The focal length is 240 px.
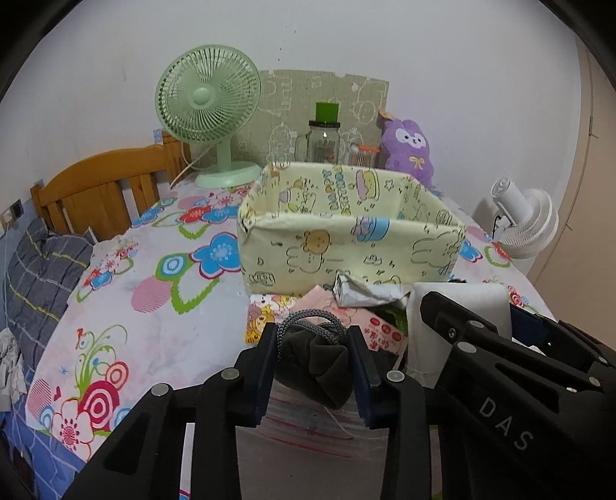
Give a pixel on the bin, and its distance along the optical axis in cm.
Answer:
(347, 246), 18.0 cm

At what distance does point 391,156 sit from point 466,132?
341mm

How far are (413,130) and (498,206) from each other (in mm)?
386

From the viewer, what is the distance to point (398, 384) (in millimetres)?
70

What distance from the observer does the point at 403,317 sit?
189mm

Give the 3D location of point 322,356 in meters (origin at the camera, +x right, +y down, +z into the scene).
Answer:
(0.006, 0.040, 0.104)

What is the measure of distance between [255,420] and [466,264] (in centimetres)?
34.4

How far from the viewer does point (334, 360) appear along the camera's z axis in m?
0.10

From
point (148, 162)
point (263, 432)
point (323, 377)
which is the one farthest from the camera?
point (148, 162)

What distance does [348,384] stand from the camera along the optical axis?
10.3 cm

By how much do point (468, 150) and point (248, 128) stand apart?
696mm

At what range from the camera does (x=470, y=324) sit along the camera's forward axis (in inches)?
3.16

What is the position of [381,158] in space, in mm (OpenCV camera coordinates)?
(195, -302, 579)

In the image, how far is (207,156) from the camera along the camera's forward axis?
1.866ft

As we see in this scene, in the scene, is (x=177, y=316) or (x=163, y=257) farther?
(x=163, y=257)

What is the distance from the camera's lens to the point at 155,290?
0.750 ft

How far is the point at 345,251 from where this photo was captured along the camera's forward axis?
183mm

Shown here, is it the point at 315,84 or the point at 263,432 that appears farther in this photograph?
the point at 315,84
